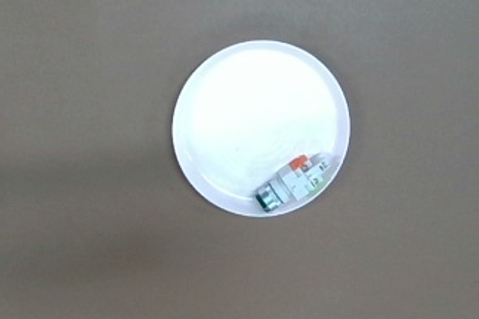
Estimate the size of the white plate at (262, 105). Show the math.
Actual span ≈ 18.5 cm
Opposite edges: (173, 129), (349, 129)
Span in pixels = 349 - 173 = 176 px
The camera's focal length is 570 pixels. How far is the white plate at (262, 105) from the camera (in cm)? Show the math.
Distance = focal length · actual span / span in pixels = 570 · 18.5 / 176 = 59.9 cm
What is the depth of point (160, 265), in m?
0.644
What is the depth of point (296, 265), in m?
0.640
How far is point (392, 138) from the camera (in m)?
0.611
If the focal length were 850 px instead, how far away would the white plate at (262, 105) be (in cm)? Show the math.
Distance = focal length · actual span / span in pixels = 850 · 18.5 / 176 = 89.3 cm
